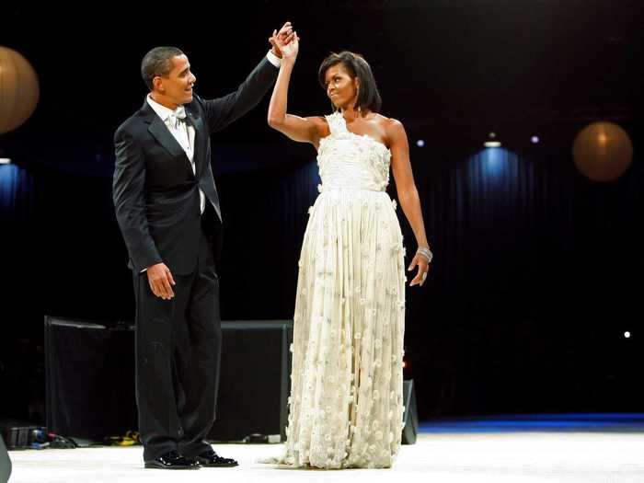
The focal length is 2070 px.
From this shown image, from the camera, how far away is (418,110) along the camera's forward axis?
2091cm

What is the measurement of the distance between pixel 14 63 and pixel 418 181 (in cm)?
1180

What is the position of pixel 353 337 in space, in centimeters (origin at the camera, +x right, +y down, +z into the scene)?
(11, 32, 697)

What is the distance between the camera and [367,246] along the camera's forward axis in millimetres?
6988

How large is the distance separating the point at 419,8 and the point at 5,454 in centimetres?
1368

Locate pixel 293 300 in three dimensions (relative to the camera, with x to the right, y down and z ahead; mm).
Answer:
(-349, 710, 24991)

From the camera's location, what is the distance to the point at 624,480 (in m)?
5.93

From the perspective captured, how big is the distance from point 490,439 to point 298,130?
504 cm

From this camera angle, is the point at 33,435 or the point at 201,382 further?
the point at 33,435

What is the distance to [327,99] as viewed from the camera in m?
20.0

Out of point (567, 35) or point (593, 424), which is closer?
point (593, 424)

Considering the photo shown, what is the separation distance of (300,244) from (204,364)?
1767 cm

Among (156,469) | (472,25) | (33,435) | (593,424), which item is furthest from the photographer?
(472,25)

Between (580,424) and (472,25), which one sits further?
(472,25)

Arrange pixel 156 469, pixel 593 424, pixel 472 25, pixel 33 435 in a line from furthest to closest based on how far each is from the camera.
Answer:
pixel 472 25
pixel 593 424
pixel 33 435
pixel 156 469

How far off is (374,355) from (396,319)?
18 centimetres

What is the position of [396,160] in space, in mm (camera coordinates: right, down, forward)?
(256, -280, 7166)

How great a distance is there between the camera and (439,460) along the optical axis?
803 cm

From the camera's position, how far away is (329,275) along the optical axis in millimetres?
6940

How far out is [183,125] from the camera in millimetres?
7177

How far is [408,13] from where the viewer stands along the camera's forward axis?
18.6m

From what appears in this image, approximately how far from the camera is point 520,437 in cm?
1212

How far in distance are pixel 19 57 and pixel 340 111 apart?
605cm
